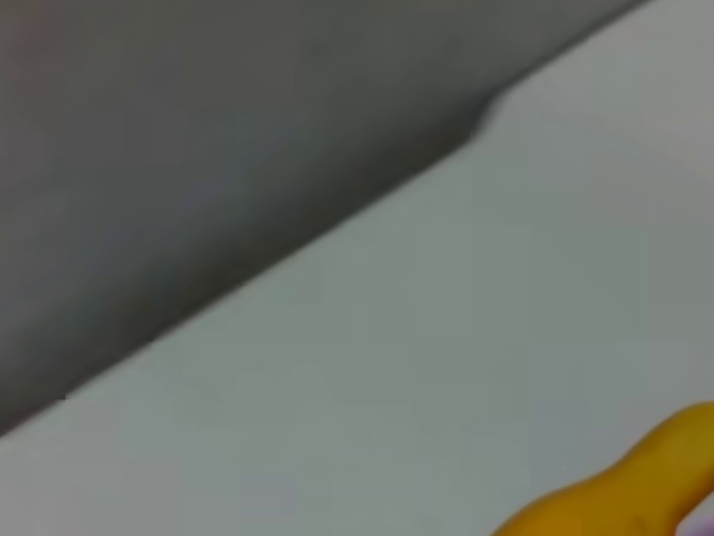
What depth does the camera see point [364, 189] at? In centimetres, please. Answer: About 64.1 centimetres.
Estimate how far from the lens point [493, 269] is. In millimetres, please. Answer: It's 538 millimetres away.
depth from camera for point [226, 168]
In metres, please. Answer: Estimated at 0.584 metres.
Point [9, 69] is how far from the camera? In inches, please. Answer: Roughly 19.7 inches from the viewpoint.
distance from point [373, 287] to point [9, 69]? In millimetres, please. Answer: The distance is about 201 millimetres.
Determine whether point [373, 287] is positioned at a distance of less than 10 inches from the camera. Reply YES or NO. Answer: NO
